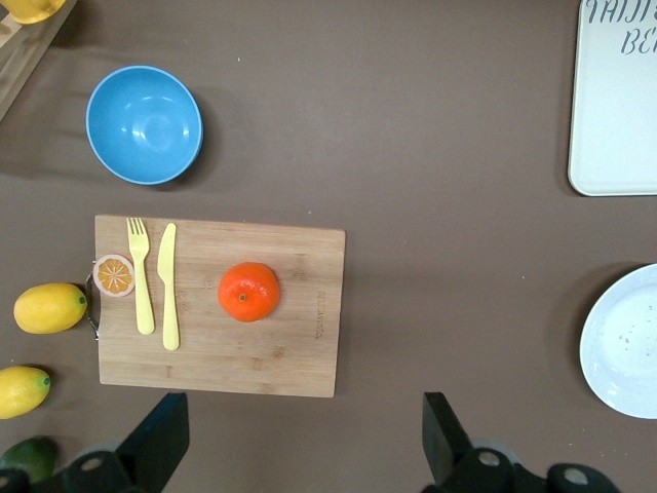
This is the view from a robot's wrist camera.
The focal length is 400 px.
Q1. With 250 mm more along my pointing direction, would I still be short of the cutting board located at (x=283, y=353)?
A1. Yes

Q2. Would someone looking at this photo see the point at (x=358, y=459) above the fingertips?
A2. No

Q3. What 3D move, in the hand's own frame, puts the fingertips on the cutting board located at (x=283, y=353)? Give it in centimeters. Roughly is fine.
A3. 6 left, then 11 down, then 38 forward

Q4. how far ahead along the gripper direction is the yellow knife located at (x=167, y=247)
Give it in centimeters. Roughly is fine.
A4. 37

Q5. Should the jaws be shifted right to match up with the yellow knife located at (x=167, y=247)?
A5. No

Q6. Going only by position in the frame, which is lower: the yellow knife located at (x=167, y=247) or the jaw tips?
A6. The jaw tips

